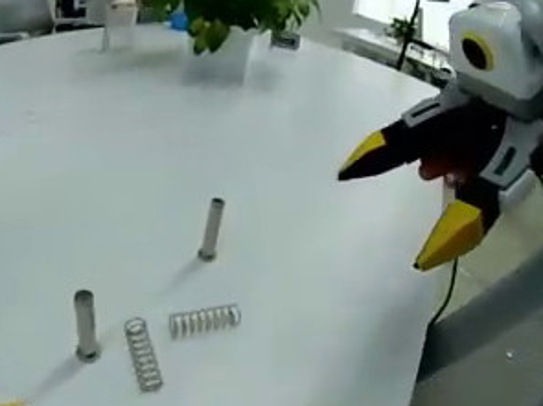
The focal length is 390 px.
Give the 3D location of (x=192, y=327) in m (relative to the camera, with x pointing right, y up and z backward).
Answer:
(-0.055, -0.090, -0.265)

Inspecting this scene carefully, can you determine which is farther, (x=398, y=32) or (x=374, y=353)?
(x=398, y=32)

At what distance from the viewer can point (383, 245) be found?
43.1 cm

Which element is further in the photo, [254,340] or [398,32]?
[398,32]

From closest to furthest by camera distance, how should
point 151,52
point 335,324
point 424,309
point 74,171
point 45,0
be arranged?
point 335,324
point 424,309
point 74,171
point 151,52
point 45,0

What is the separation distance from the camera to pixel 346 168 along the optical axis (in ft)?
0.957

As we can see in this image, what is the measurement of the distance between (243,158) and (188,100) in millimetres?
231

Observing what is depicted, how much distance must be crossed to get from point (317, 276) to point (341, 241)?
0.073 metres

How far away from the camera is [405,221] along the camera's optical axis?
0.492 metres

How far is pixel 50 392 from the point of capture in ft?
0.626

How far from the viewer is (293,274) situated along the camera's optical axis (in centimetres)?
34.9

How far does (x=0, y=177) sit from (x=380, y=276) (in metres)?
0.422

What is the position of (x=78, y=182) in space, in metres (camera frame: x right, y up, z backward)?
(-0.206, 0.025, -0.384)

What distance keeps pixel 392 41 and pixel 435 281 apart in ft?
13.121

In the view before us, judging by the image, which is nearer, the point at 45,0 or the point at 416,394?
the point at 416,394

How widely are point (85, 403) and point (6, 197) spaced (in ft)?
0.818

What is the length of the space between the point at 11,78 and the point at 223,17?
455 mm

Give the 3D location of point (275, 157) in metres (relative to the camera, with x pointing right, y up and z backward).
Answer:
(0.006, 0.064, -0.550)

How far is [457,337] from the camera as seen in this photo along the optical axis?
32.1 cm

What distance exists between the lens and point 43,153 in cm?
42.0

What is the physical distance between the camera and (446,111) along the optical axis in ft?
0.887

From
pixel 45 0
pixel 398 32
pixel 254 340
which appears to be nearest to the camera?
pixel 254 340

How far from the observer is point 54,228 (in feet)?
1.033
